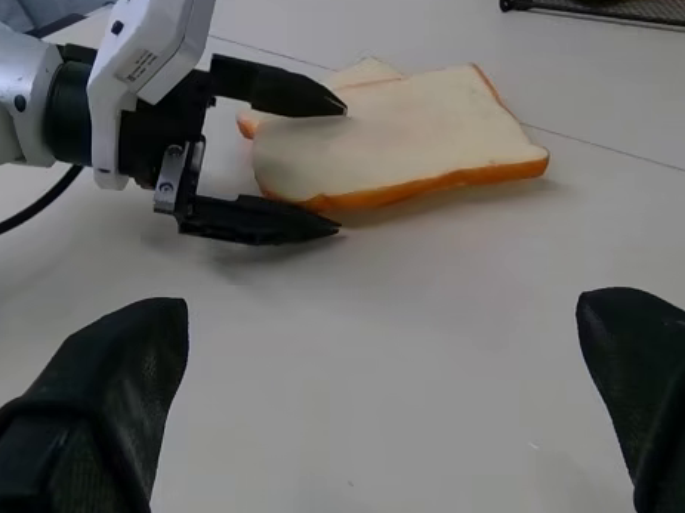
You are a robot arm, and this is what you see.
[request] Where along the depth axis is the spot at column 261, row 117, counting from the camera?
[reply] Approximately 359 millimeters.
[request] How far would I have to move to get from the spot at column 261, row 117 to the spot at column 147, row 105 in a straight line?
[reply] I get 110 millimeters.
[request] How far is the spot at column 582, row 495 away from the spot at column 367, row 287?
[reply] 118 millimeters or so.
